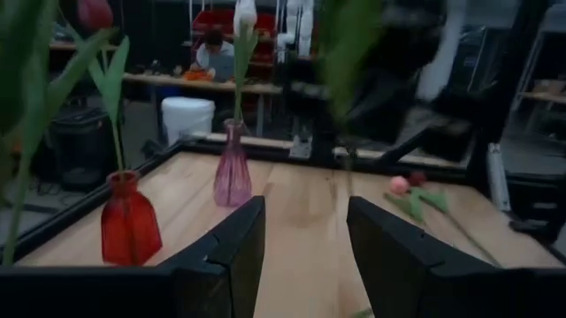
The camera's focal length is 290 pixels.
Depth check: which is nearer the camera, the spot at (538, 214) or the spot at (262, 57)?
spot at (538, 214)

If I'm looking through this camera, how far away is the spot at (229, 224)? Measure in inches. A rough figure will do.
3

Give me the range from the camera to the spot at (164, 72). Measure in inches. A rough figure will do.
118

